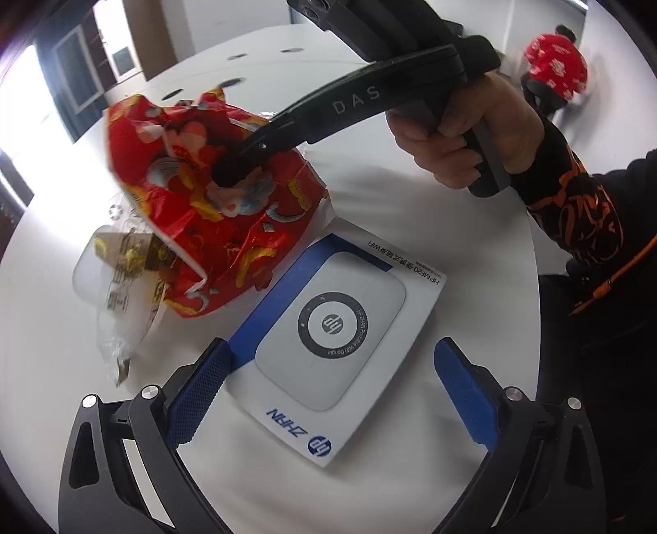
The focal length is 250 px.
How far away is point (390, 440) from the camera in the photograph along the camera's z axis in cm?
10.6

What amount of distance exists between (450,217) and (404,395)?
0.430 ft

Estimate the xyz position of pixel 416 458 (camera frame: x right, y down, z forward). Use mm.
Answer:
(44, 97, 100)

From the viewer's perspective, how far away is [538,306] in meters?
0.136

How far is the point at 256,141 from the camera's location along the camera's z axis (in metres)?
0.118

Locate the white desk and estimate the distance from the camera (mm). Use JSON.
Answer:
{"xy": [472, 230], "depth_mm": 169}

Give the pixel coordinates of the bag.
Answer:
(205,197)

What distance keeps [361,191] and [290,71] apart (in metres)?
0.372

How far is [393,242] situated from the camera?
16.3 cm

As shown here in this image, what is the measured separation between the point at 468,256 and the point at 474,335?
2.23 inches

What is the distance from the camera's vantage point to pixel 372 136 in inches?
8.96

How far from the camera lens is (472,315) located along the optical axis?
0.452 feet

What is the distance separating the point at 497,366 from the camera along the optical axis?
121 millimetres

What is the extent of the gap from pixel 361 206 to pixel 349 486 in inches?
7.03

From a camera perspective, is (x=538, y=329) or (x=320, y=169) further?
(x=320, y=169)

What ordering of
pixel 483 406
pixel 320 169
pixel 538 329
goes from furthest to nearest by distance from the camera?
1. pixel 320 169
2. pixel 538 329
3. pixel 483 406

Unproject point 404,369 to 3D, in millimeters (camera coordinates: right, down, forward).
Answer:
(39, 52, 125)

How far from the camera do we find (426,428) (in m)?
0.108

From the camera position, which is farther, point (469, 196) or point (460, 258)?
point (469, 196)
